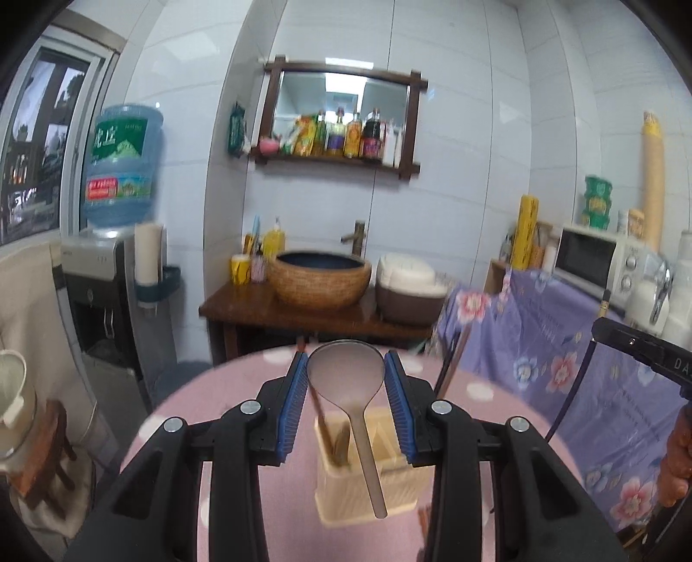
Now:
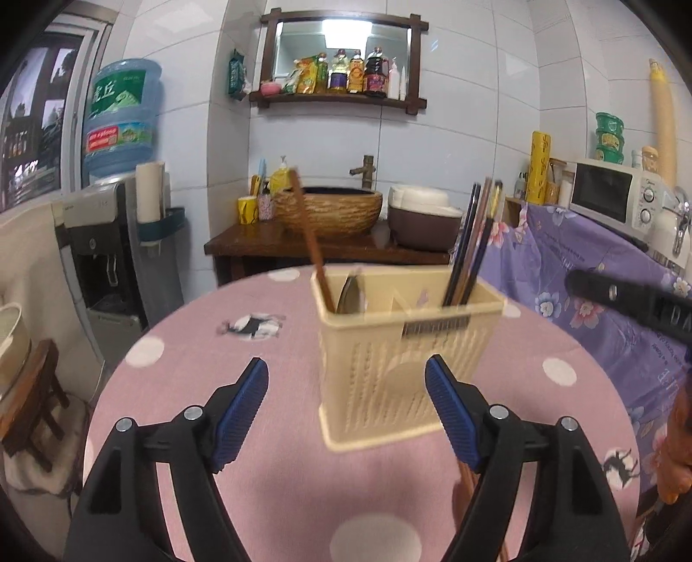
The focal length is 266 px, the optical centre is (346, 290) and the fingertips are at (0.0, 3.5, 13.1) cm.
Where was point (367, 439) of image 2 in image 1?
[354, 518]
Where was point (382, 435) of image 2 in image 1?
[365, 516]
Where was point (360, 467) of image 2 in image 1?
[347, 538]
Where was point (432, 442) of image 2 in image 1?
[405, 520]
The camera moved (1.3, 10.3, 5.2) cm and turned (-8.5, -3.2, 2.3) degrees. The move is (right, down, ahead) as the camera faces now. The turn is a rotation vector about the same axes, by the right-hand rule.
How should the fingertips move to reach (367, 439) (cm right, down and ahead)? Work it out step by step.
Match in image 1: (354, 518)
Lens distortion: too large to triangulate
Depth ≈ 22.4 cm
Right of the camera ≈ 2.0 cm
Down from the camera ≈ 14.3 cm
Offset = (right, down, depth) − fingertips = (2.0, 14.3, 22.4) − (0.0, 3.5, 13.1) = (2.0, 10.8, 9.3) cm
Between the fingers? no
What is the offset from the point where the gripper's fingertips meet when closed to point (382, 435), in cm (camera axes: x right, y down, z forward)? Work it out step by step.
Match in image 1: (365, 516)
Lens distortion: too large to triangulate
Depth ≈ 22.5 cm
Right of the camera ≈ 3.5 cm
Down from the camera ≈ 13.8 cm
Offset = (right, down, depth) − fingertips = (3.5, 13.8, 22.5) − (0.0, 3.5, 13.1) = (3.5, 10.3, 9.4) cm
Between the fingers? no
